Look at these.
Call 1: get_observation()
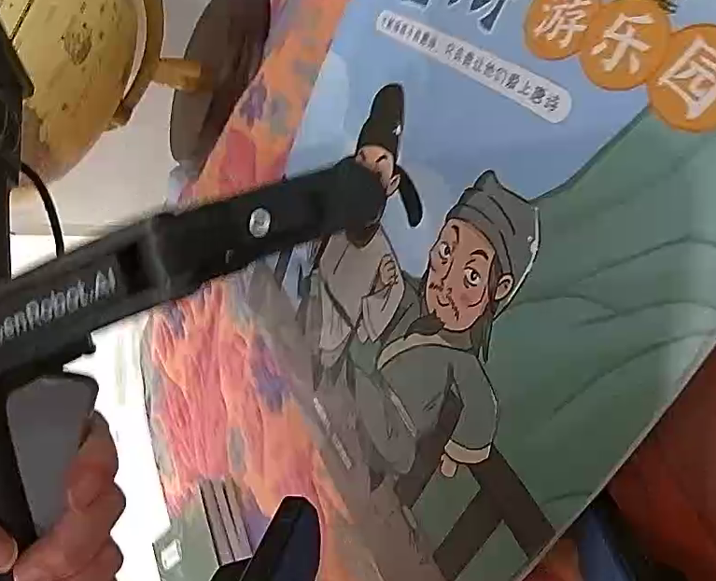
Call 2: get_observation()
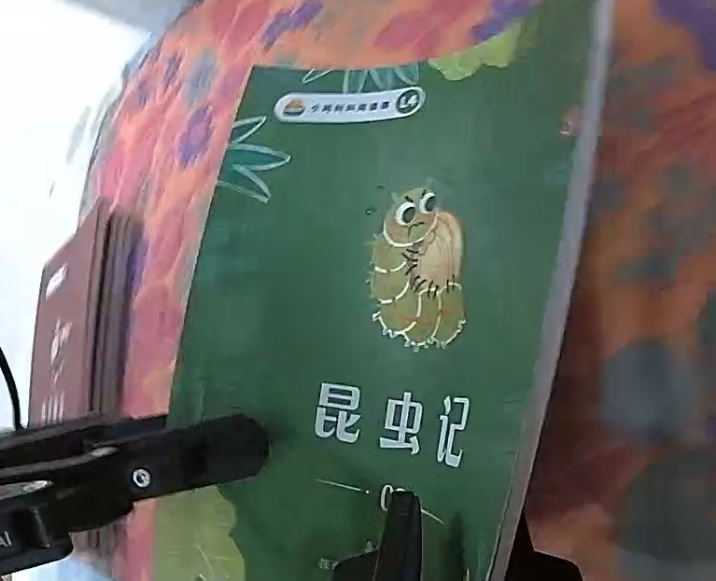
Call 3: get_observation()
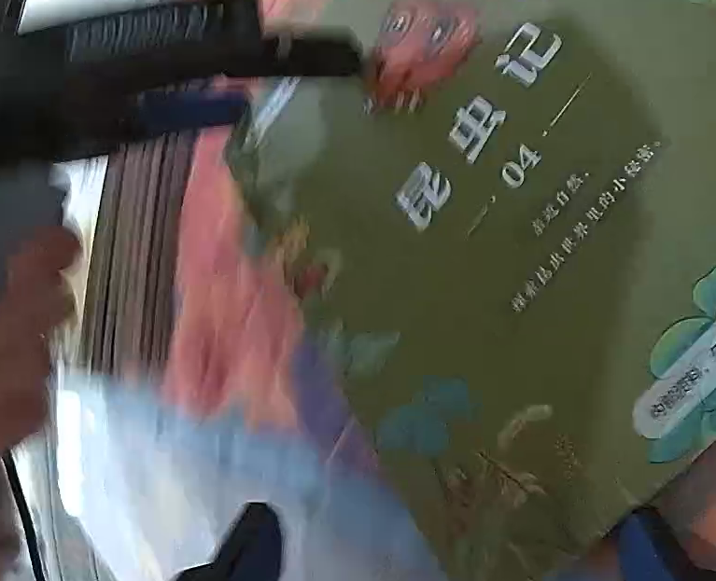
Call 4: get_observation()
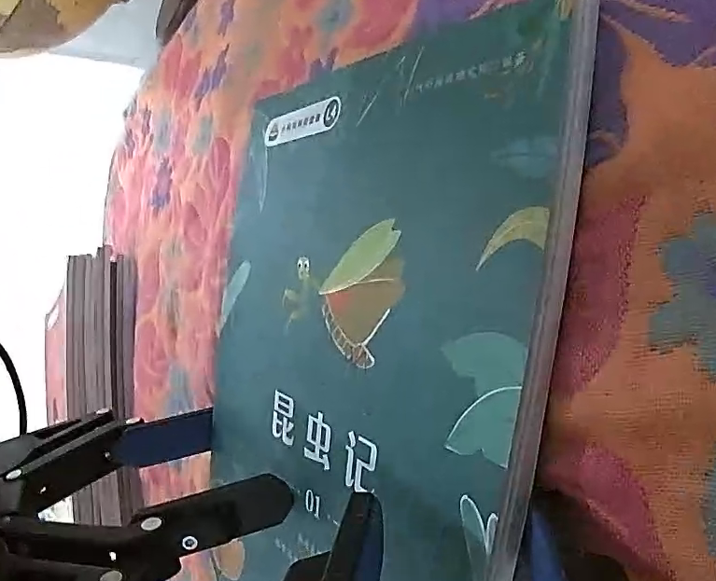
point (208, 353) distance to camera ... 26.9 cm
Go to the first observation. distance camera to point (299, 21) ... 25.0 cm
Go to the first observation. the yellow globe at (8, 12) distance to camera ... 20.4 cm
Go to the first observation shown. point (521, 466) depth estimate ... 11.7 cm
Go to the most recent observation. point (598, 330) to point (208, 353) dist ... 20.6 cm
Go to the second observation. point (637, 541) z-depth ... 10.7 cm
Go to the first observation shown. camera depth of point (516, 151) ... 12.1 cm
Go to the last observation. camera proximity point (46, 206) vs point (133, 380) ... point (133, 380)
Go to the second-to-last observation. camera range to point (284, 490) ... 22.9 cm
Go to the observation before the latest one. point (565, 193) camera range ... 13.7 cm
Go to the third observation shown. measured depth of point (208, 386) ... 29.0 cm
